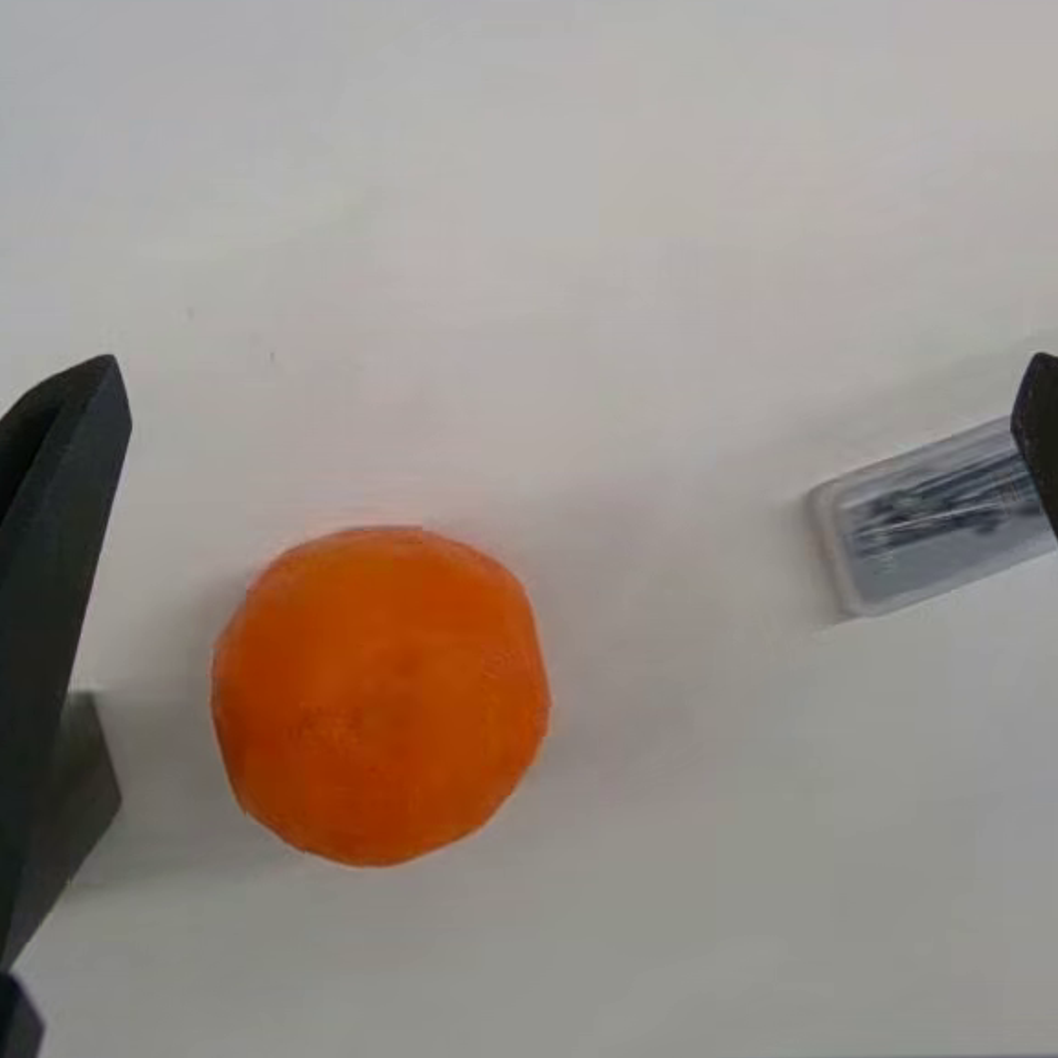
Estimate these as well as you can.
Ignore everything else; how wide is the orange located at (379, 673)? (in inches) Tell me briefly. 2.7 inches or so.
